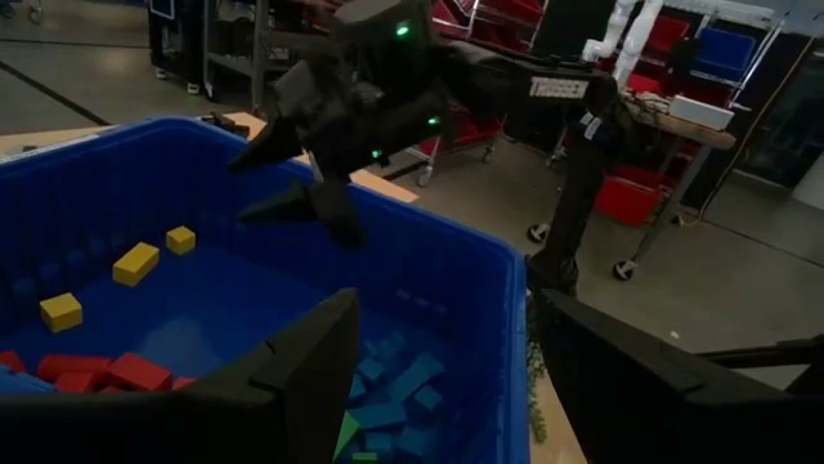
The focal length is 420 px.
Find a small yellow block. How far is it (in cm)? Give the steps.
Pixel: (61, 309)
Edge pixels: (57, 297), (66, 328)
Apparent size = sqrt((66 - 57)**2 + (328 - 297)**2) = 32 px
Actual size ~ 3.9 cm
Distance from the camera = focal length * actual size / apparent size = 420 * 3.9 / 32 = 51.2 cm
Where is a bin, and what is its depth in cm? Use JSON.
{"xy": [95, 195], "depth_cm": 52.2}
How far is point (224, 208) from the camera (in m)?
0.666
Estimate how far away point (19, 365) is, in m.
0.445
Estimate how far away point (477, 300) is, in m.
0.606
